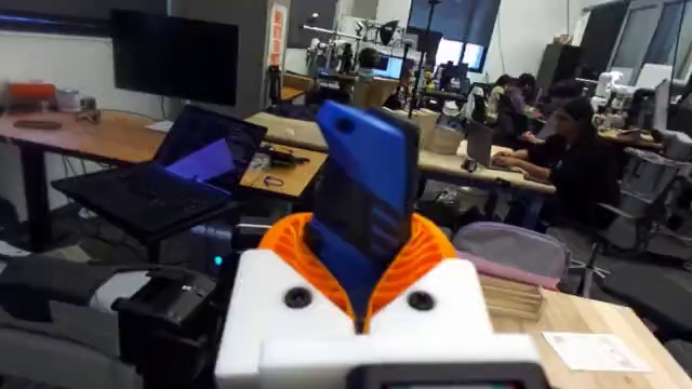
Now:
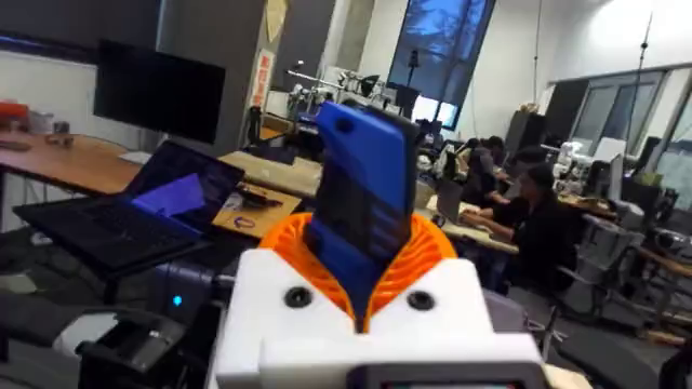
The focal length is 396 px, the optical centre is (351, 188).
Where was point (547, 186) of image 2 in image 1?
[585, 121]
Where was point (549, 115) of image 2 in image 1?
[585, 45]
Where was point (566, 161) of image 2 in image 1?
[604, 93]
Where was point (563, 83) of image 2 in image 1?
[599, 9]
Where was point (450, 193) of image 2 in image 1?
[480, 138]
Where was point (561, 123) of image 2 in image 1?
[598, 53]
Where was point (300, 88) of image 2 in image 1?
[317, 42]
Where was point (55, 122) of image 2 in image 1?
[81, 99]
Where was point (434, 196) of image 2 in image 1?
[463, 141]
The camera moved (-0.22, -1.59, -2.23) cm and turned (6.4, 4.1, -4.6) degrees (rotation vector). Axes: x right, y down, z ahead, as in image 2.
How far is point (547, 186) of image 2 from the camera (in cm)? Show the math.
Match in image 1: (585, 121)
Lens distortion: small
Corrected for the turn = (585, 121) rotated by (-6.4, -4.1, 4.6) degrees = (549, 184)
Shift in x = 549 - 547 = 2 px, too small to triangulate
Depth ≈ 220.3 cm
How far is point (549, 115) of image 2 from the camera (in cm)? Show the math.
Match in image 1: (585, 45)
Lens distortion: small
Corrected for the turn = (585, 45) rotated by (-6.4, -4.1, 4.6) degrees = (550, 114)
Shift in x = 550 - 549 = 1 px, too small to triangulate
Depth ≈ 596.4 cm
